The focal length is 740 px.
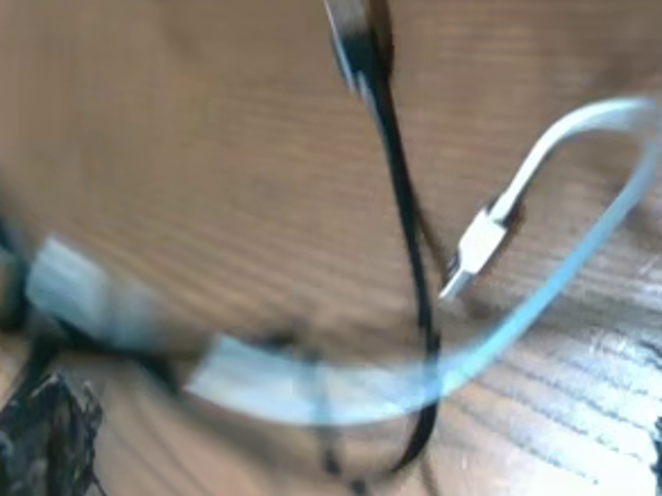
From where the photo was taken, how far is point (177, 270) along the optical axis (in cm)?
33.7

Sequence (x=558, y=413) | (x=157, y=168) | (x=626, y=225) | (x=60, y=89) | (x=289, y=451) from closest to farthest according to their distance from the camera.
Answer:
(x=626, y=225)
(x=558, y=413)
(x=289, y=451)
(x=157, y=168)
(x=60, y=89)

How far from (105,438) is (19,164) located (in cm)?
17.1

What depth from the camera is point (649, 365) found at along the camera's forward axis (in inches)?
7.50

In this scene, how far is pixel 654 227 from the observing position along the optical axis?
0.609 ft

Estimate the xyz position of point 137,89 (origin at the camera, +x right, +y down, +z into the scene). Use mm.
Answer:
(-92, -76, 347)

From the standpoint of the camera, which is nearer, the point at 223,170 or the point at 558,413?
the point at 558,413

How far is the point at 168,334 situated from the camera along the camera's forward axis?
1.134ft

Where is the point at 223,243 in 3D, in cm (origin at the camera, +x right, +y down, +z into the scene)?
(-4.5, -0.2, 31.2)

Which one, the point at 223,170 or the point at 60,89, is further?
the point at 60,89

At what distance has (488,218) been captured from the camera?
22.0 centimetres

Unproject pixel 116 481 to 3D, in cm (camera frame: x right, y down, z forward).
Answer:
(-11.0, 11.9, 39.3)

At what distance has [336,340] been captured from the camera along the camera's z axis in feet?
0.887

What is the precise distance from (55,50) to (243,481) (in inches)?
9.86

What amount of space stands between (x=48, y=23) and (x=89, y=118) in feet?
0.226

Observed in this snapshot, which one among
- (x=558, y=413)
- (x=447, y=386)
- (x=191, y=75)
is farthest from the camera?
(x=191, y=75)

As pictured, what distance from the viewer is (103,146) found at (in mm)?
373

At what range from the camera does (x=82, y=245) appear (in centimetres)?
39.6

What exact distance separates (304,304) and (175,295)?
0.279ft

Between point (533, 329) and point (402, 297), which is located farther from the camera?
point (402, 297)

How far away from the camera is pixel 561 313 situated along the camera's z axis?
0.207 metres

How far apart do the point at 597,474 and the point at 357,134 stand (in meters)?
0.129

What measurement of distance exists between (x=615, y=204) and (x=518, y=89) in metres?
0.044
